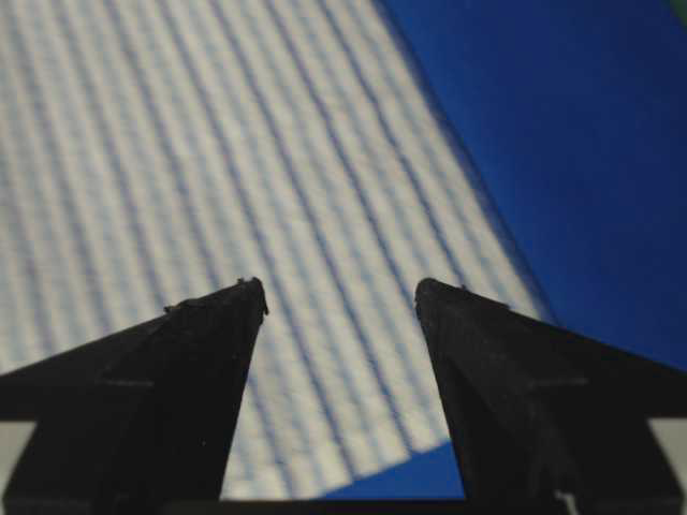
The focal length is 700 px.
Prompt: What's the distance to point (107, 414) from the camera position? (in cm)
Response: It's about 8.1 centimeters away.

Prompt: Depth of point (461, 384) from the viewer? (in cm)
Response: It's 13.5 centimeters away.

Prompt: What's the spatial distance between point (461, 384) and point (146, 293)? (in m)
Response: About 0.226 meters.

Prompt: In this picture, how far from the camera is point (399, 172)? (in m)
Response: Maybe 0.346 meters.

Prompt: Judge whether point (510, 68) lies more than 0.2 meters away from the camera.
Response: yep

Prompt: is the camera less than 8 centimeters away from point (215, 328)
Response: nope

